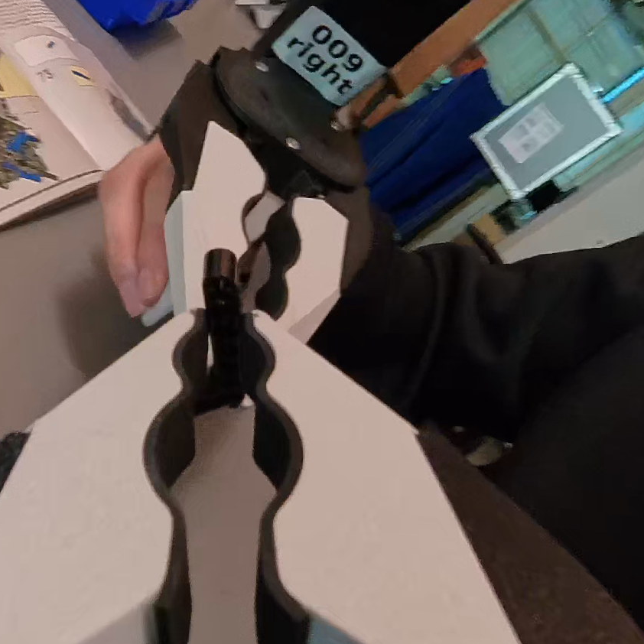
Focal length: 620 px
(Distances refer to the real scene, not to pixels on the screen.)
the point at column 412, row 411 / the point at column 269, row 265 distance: 29 cm
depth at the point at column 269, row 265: 25 cm
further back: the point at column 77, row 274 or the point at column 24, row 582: the point at column 77, row 274
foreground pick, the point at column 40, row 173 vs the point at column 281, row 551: the point at column 281, row 551
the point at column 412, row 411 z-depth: 51 cm
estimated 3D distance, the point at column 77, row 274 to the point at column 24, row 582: 25 cm
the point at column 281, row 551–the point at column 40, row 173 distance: 28 cm
